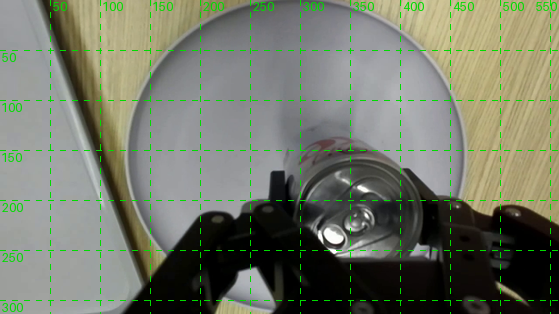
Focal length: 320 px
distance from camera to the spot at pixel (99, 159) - 27 centimetres
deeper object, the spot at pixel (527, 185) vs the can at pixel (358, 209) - the spot at pixel (527, 185)
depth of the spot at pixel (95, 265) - 30 centimetres
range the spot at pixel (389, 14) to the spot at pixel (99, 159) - 26 centimetres
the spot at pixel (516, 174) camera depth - 26 centimetres
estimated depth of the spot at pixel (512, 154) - 26 centimetres
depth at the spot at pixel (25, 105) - 25 centimetres
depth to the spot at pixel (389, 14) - 23 centimetres
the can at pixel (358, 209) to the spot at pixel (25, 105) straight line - 27 centimetres
